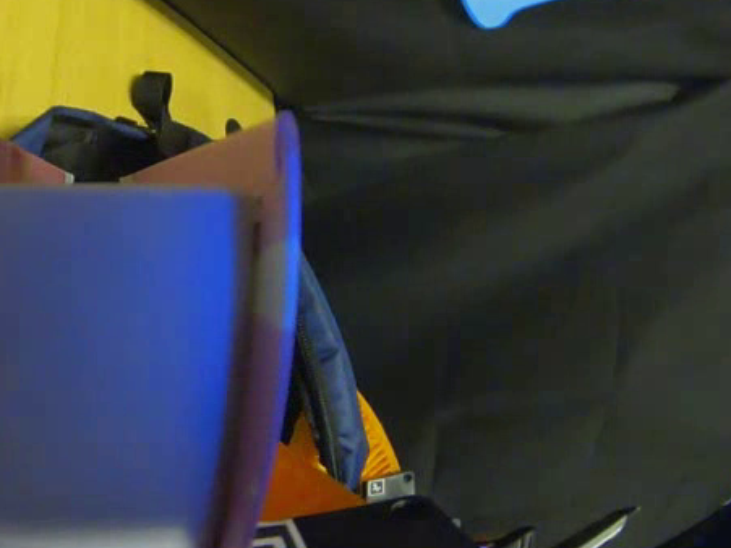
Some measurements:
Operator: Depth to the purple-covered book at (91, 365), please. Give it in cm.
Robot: 4.8 cm
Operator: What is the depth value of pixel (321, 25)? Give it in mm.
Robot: 469 mm
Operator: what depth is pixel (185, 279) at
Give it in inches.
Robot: 2.0 in
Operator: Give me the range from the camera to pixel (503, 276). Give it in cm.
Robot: 86.8 cm
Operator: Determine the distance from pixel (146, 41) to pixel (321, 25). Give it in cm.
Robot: 18.6 cm
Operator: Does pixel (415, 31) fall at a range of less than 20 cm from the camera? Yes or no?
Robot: no
